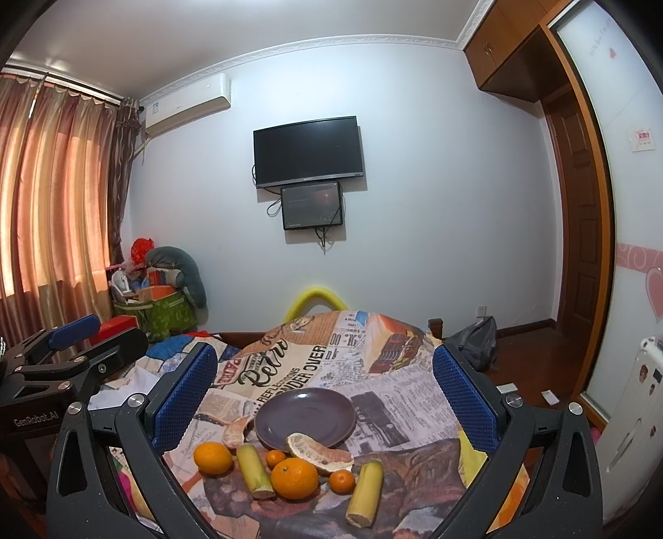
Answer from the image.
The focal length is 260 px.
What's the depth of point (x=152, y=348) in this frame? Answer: about 1.00 meters
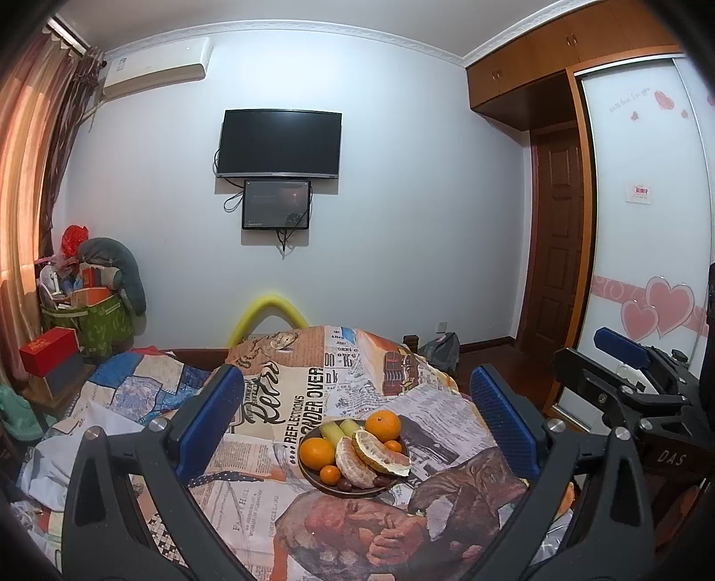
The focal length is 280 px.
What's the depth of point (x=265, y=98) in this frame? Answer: about 1.37 meters
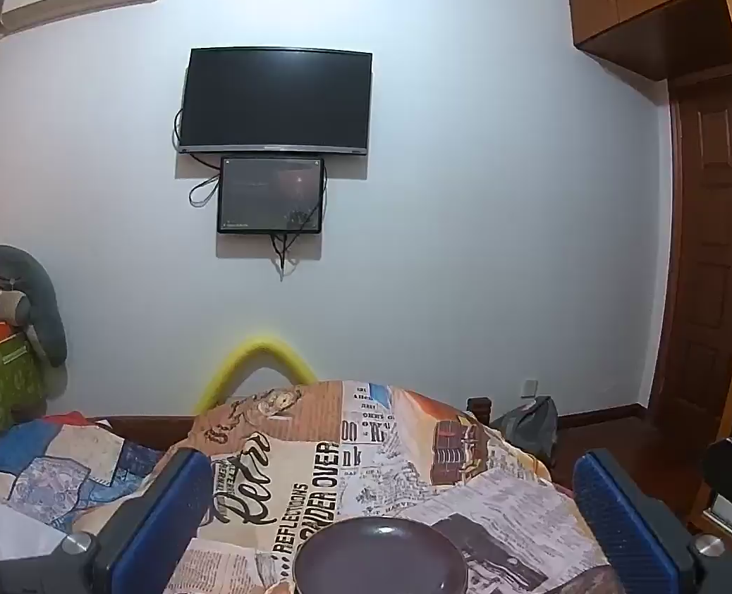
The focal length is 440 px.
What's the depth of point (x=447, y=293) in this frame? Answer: about 1.84 meters
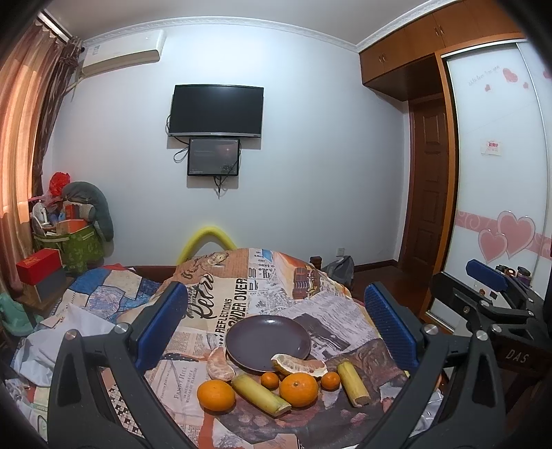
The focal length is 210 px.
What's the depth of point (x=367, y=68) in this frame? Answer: about 1.63 meters
